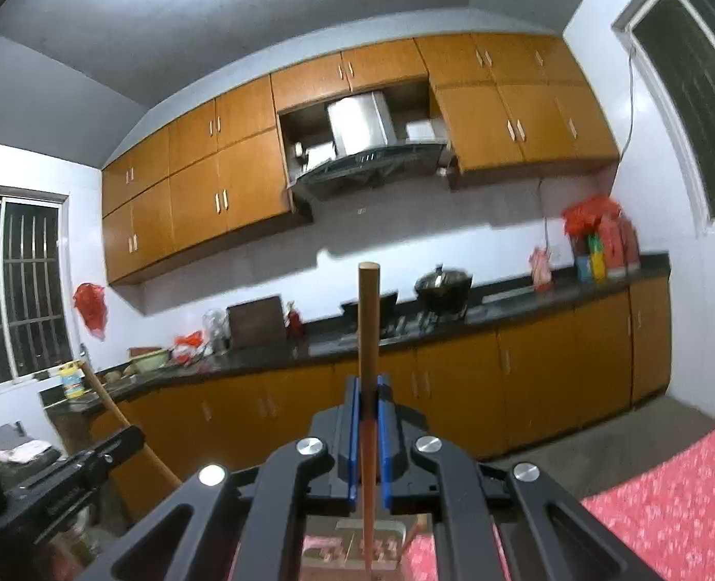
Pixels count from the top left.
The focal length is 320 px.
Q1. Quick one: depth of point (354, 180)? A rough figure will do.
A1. 1.70 meters or so.

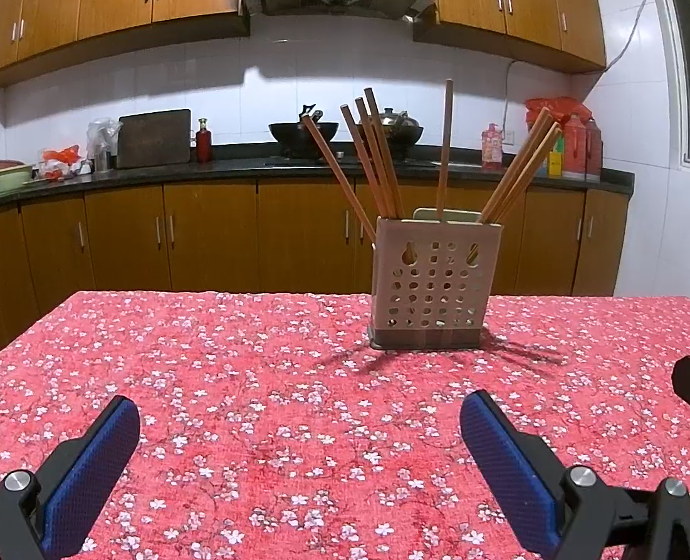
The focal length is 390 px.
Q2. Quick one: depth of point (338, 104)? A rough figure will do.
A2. 1.90 meters or so.

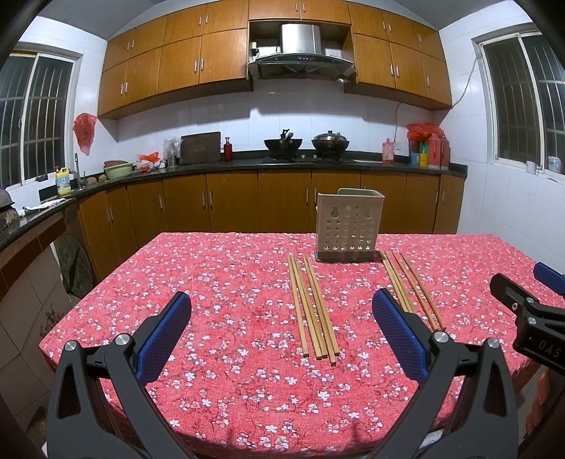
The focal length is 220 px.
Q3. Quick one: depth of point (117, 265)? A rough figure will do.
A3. 1.36 meters or so.

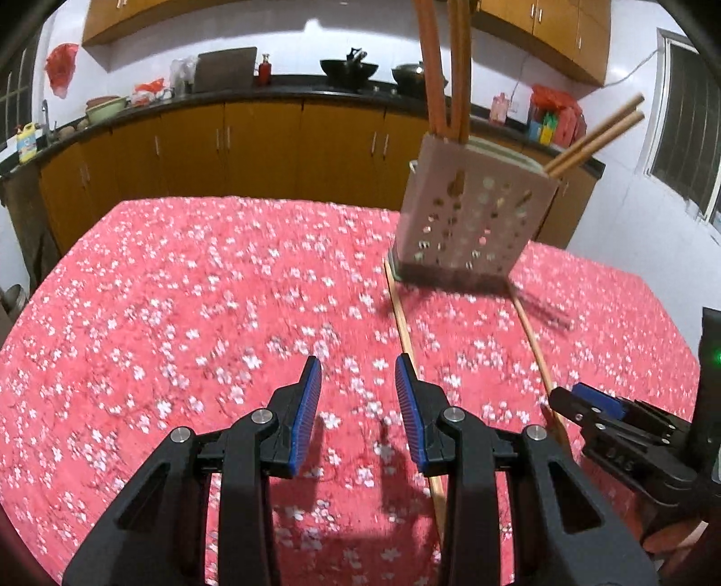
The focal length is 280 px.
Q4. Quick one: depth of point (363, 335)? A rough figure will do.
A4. 0.22 meters or so.

